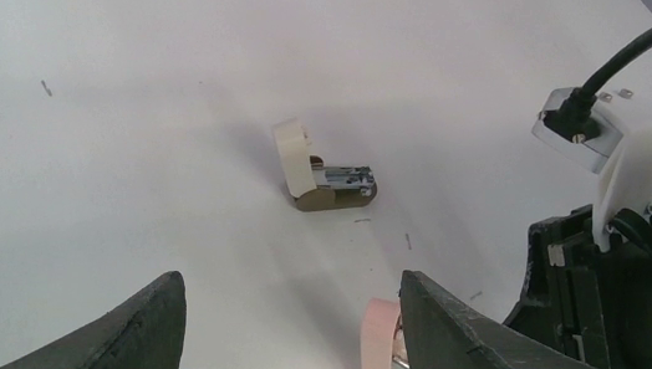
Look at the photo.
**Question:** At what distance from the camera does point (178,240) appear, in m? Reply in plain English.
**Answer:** The camera is 0.302 meters from point (178,240).

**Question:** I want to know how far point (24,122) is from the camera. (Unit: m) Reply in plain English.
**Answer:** The camera is 0.307 meters from point (24,122).

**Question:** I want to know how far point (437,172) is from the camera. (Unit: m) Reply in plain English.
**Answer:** 0.415 meters from the camera.

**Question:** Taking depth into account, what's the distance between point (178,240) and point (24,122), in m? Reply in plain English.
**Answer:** Estimated: 0.115 meters.

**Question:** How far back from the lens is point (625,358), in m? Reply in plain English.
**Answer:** Around 0.227 meters.

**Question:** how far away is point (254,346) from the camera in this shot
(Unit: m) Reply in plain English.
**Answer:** It's about 0.283 meters away.

